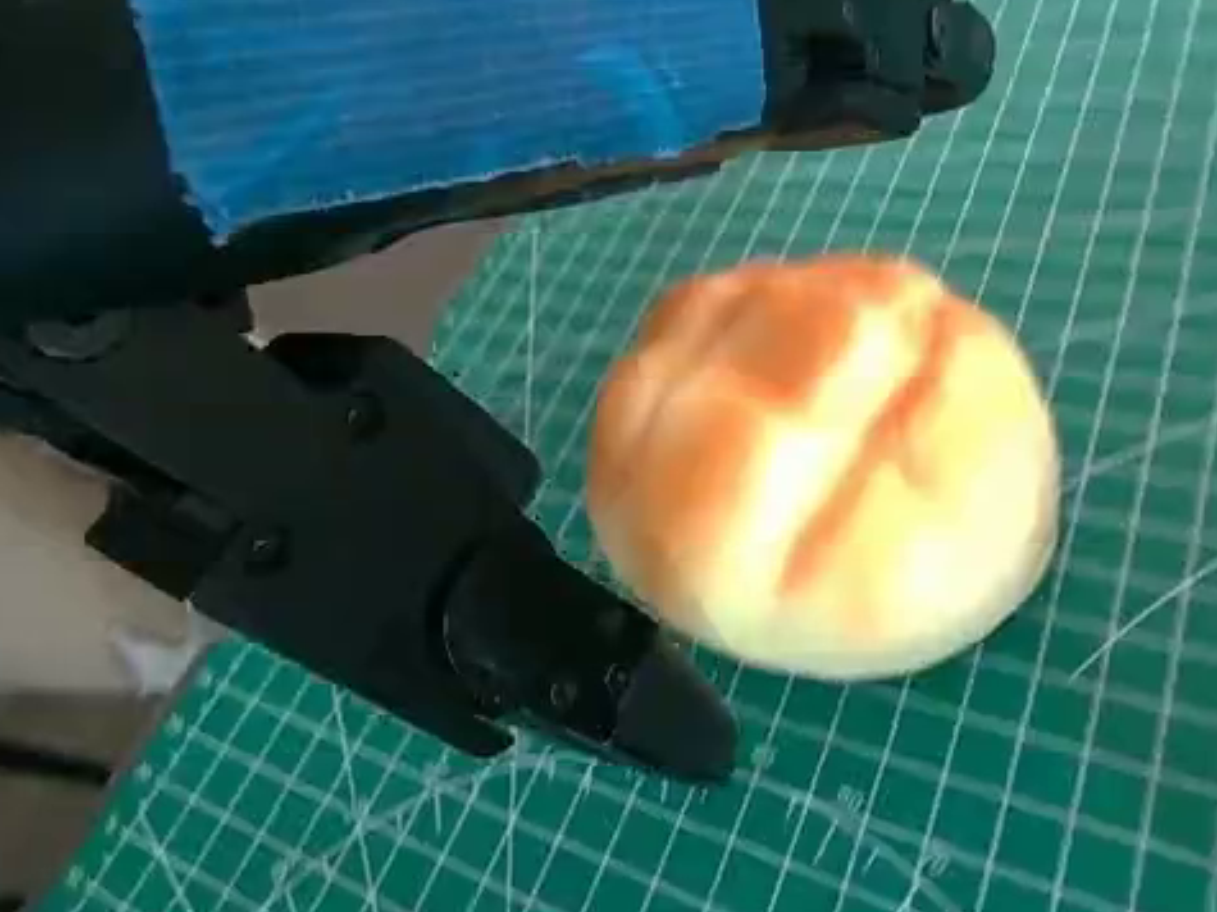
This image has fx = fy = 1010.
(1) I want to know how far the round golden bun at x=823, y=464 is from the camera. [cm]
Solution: Approximately 14.6 centimeters
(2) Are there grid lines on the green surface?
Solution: Yes, pale grid lines
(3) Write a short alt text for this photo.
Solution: A black robot gripper with blue tape reaches around a golden bun on a green cutting mat.
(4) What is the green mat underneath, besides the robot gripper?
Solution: A round bread bun
